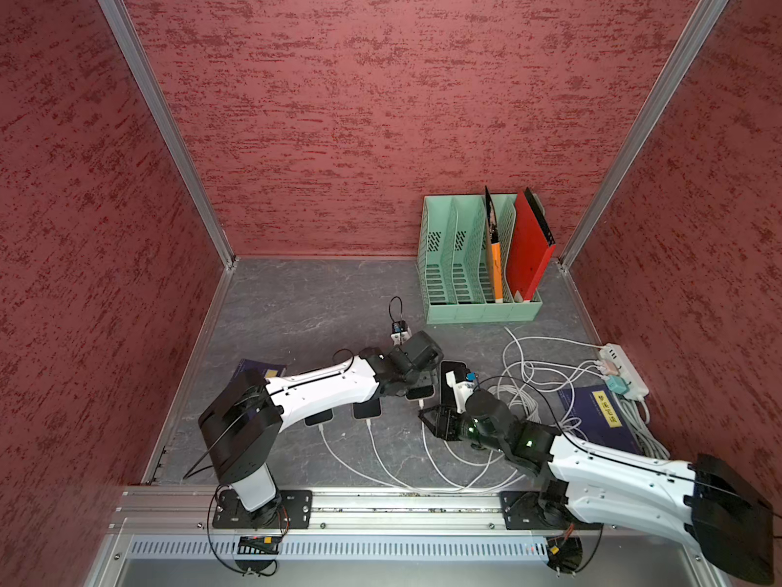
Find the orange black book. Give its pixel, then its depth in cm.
(494, 253), 86.4 cm
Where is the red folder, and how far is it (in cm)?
(533, 255), 86.6 cm
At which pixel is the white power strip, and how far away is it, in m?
(636, 388), 0.901 m
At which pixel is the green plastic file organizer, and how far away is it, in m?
(455, 282), 1.156 m
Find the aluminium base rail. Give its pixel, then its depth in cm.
(150, 540), 71.8 cm
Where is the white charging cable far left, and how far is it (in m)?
(334, 455), 0.827 m
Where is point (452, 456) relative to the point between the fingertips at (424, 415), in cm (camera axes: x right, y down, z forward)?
6.7, 9.9, 1.4
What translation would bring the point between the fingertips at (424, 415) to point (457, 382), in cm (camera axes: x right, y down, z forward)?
6.5, -8.8, -5.2
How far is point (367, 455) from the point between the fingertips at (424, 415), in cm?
16.7
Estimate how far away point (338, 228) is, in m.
1.17
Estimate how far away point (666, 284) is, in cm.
84.6
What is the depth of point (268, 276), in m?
1.19
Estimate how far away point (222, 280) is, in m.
1.24
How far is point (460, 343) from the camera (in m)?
1.03
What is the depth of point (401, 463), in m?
0.82
